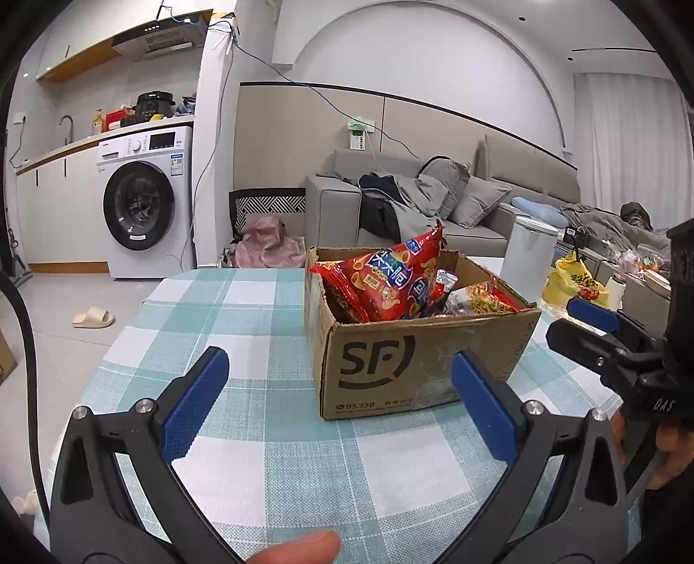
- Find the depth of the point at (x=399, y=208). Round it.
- 154 cm
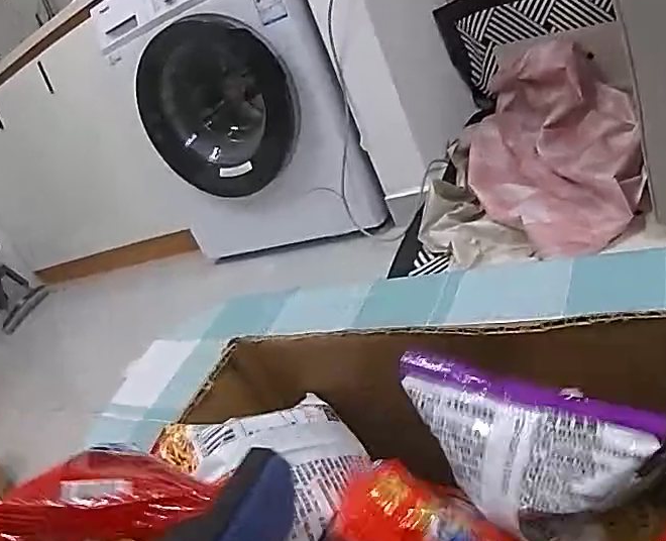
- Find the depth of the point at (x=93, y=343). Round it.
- 210 cm
